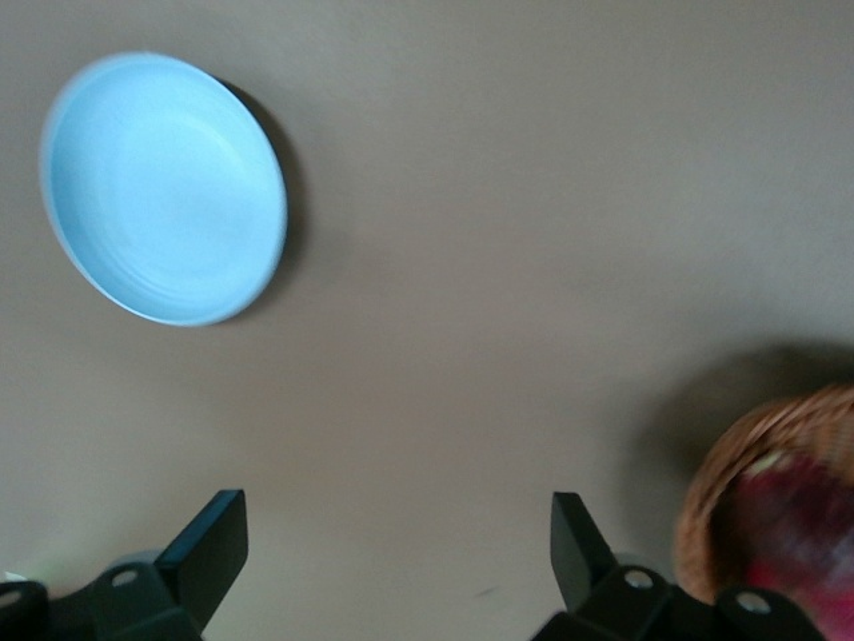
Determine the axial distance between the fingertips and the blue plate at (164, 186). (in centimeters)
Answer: 25.7cm
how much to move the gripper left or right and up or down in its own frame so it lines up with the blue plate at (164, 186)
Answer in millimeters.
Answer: left: 201mm; up: 151mm
